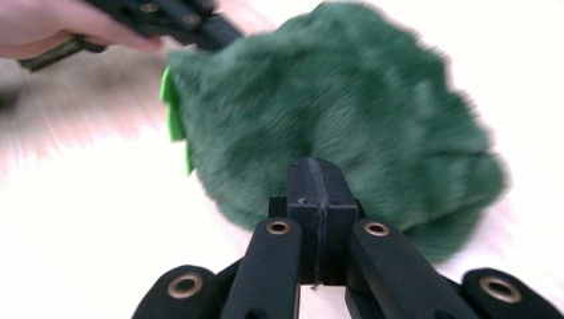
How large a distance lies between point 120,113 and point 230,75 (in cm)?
14.6

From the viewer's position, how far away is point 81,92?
253 mm

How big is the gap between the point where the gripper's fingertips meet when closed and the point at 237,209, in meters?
0.042

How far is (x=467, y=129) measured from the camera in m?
0.130

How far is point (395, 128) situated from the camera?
13.8cm

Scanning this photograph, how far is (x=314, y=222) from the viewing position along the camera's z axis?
0.076 metres

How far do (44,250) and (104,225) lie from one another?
0.121 ft

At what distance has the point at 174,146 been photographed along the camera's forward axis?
206 mm

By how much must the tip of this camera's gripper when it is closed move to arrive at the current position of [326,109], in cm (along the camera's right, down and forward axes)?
(1.3, -3.0, 2.6)

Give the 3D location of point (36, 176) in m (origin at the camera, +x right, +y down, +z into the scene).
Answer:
(-0.177, 0.012, 0.208)

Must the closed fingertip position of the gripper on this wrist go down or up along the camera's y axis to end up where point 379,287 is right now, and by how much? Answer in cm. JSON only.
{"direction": "down", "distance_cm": 1.8}

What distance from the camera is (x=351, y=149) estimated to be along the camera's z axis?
0.134 metres

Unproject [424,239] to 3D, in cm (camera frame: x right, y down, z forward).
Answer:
(6.9, 3.9, 13.8)

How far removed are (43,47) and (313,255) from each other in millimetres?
232

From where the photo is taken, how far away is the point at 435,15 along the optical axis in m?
0.255

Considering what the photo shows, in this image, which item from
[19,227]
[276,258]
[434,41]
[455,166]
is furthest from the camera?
[434,41]

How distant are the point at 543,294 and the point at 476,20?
0.218 metres

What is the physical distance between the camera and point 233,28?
0.182 meters

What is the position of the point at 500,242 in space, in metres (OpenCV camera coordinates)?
(0.113, 0.043, 0.148)

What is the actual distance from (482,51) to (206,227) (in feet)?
0.798

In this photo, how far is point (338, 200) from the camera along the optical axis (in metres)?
0.078

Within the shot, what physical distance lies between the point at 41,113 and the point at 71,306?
0.173 metres

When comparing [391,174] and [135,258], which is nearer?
[391,174]

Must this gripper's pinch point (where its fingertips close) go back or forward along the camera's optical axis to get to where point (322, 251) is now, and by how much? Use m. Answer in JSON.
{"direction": "back", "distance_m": 0.035}

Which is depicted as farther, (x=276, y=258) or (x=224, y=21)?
(x=224, y=21)

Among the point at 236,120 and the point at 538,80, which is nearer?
the point at 236,120

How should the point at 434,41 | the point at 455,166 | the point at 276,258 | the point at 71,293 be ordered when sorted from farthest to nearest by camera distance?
the point at 434,41 > the point at 71,293 > the point at 455,166 > the point at 276,258
